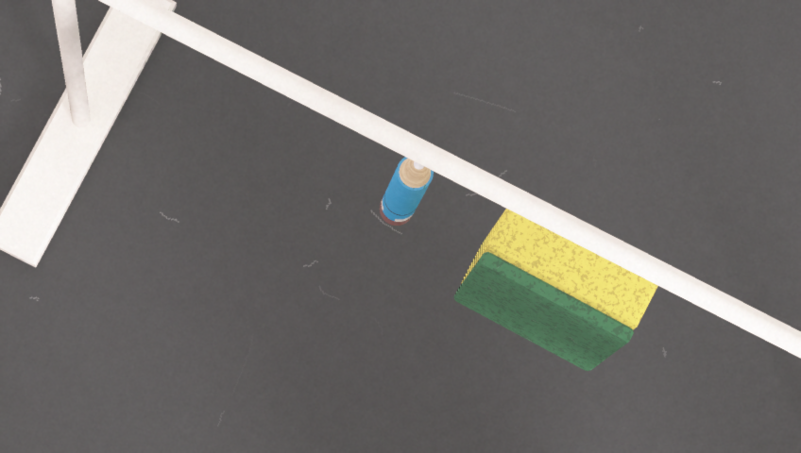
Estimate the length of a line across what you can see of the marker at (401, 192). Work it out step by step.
Actual span ~ 1.5 cm
Edge pixels: (388, 186), (420, 201)
Span in pixels = sqrt((420 - 388)**2 + (201 - 186)**2) = 35 px
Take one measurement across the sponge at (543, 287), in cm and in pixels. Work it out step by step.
Actual span ~ 7.3 cm
Edge pixels: (477, 253), (633, 334)
Span in pixels = sqrt((633 - 477)**2 + (334 - 253)**2) = 176 px
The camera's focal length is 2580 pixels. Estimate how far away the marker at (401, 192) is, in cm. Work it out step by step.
Depth = focal length * actual span / span in pixels = 2580 * 1.5 / 35 = 110.6 cm
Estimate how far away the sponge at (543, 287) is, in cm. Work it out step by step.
Depth = focal length * actual span / span in pixels = 2580 * 7.3 / 176 = 107.0 cm
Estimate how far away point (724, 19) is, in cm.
141.6
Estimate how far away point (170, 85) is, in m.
1.382
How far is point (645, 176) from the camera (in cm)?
139.7
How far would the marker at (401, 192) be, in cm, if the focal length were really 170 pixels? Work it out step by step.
Depth = focal length * actual span / span in pixels = 170 * 1.5 / 35 = 7.3 cm
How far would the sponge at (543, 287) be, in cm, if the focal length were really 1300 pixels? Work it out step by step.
Depth = focal length * actual span / span in pixels = 1300 * 7.3 / 176 = 53.9 cm
